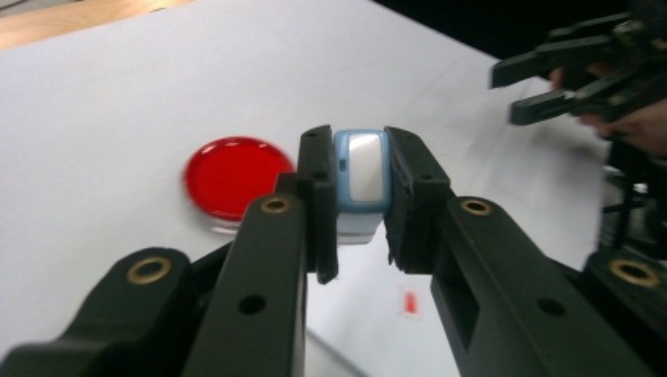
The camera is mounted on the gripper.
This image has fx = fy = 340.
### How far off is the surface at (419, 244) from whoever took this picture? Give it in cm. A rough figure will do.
9 centimeters

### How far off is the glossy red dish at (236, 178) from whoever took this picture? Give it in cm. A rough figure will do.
23 centimeters

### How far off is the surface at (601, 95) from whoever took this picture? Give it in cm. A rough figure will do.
25 centimeters

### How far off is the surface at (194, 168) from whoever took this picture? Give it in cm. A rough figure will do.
23 centimeters

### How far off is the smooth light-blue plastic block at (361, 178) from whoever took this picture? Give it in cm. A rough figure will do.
10 centimeters

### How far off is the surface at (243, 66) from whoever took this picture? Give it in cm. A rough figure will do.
34 centimeters

